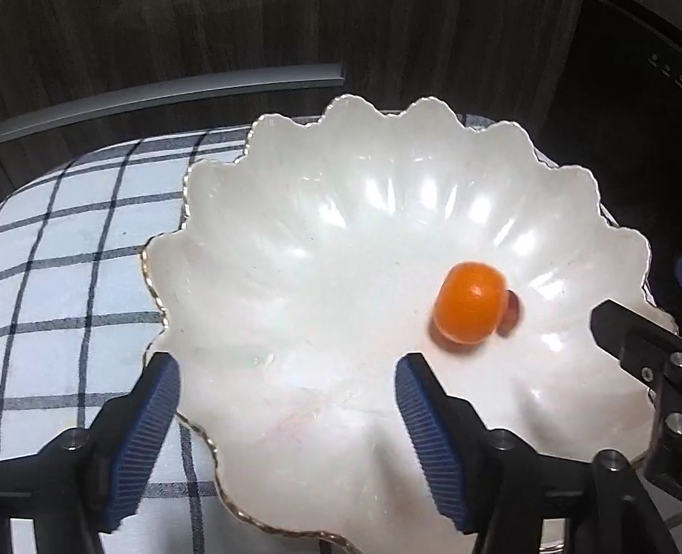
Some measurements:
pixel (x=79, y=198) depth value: 28.2 cm.
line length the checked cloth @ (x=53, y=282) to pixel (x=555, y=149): 79.2 cm.
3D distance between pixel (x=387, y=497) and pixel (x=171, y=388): 12.3 cm.
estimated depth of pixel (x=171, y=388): 10.0 cm.
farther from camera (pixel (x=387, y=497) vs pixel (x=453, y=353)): Pixel (x=453, y=353).
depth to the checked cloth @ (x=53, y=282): 23.2 cm.
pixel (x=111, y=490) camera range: 5.6 cm.
